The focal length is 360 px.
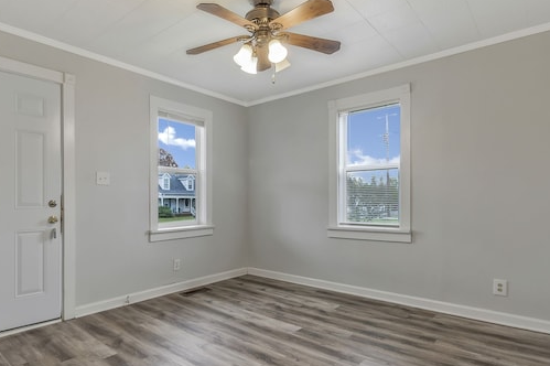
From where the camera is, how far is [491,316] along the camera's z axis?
127 inches

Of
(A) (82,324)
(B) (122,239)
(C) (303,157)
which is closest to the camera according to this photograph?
(A) (82,324)

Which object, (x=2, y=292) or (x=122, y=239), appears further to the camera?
(x=122, y=239)

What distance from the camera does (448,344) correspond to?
2747mm

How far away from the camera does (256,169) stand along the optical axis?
4.93m

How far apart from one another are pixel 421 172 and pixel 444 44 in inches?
45.7

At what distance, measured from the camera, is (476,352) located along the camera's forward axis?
263 cm

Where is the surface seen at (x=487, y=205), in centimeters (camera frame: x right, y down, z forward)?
(184, 20, 328)

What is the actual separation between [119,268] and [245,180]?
6.92 feet

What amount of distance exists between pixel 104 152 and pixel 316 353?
8.46 ft

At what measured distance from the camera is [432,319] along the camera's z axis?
3277 mm

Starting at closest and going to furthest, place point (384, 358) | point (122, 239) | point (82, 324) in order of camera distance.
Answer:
point (384, 358), point (82, 324), point (122, 239)

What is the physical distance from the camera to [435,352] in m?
2.61

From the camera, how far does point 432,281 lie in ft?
11.6

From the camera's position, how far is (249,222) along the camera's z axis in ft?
16.4

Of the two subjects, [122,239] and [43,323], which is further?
[122,239]

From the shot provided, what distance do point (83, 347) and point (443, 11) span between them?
3598 millimetres

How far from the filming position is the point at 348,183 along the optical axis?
4.18 m

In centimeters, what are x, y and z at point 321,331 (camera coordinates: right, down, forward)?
(37, 121, 295)

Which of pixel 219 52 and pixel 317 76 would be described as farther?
pixel 317 76

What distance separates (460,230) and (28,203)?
3.77 metres

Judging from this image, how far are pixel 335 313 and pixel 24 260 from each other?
274 centimetres

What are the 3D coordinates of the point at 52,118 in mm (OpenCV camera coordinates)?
(-1928, -557, 2989)
